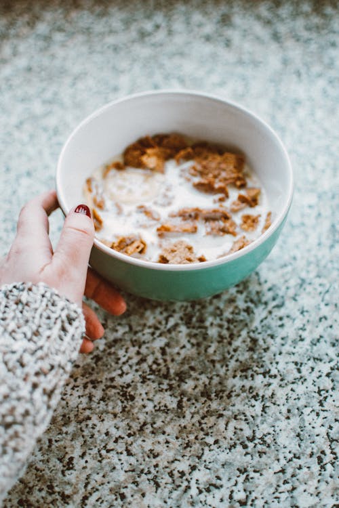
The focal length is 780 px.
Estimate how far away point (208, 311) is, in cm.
50.4
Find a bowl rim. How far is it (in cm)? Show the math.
Position in the image: (177, 265)
Edge pixels: (64, 145), (285, 215)
Span in the image = √((285 - 64)² + (215 - 145)²) = 232 px
Physical span ≈ 13.3 cm
Depth = focal length × physical span / span in the image = 780 × 13.3 / 232 = 44.7 cm
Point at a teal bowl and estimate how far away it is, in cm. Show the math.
Position in the image: (198, 127)
Edge pixels: (101, 108), (260, 263)
Span in the image = √((260 - 101)² + (263 - 108)²) = 222 px
Physical span ≈ 14.4 cm
Depth = focal length × physical span / span in the image = 780 × 14.4 / 222 = 50.6 cm
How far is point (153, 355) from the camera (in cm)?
48.7
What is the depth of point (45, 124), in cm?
60.7
